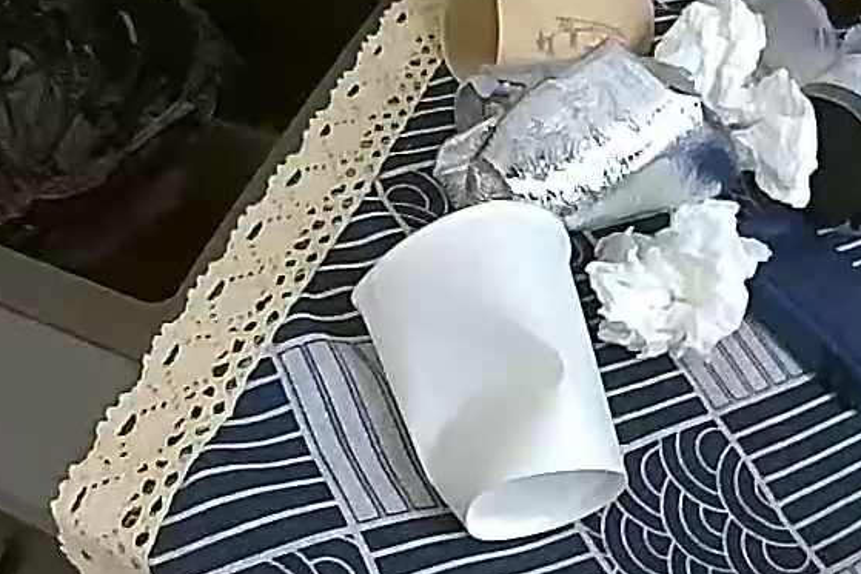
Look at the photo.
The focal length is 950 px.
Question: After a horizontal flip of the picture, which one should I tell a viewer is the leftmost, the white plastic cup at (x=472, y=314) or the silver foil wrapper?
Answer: the silver foil wrapper

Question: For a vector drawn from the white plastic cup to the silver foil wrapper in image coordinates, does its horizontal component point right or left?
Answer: right

